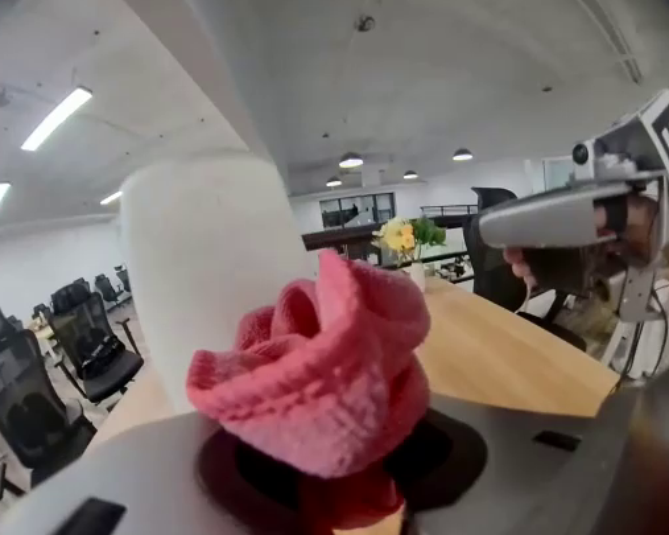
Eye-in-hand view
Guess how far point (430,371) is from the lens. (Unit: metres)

roughly 0.37m

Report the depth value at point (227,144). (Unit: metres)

roughly 4.03m

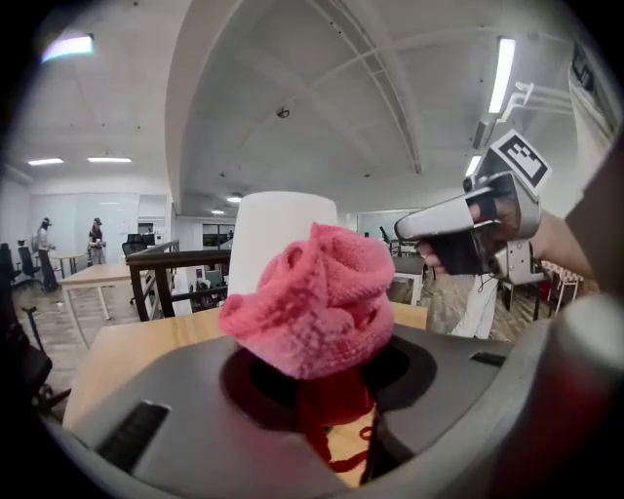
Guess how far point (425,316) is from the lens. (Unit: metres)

roughly 0.54m

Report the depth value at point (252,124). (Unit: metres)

roughly 2.32m

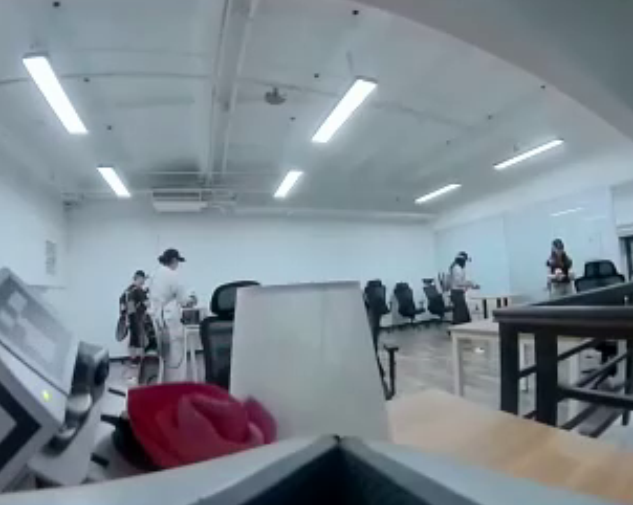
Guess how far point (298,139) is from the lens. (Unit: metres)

roughly 4.73m

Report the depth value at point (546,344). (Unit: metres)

roughly 0.77m

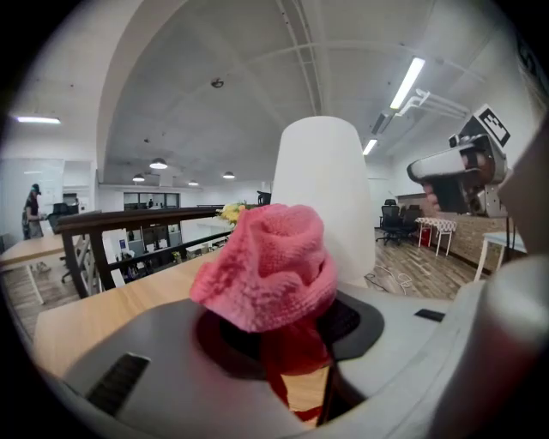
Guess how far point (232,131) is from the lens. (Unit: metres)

roughly 3.46m

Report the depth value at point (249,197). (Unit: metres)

roughly 5.74m

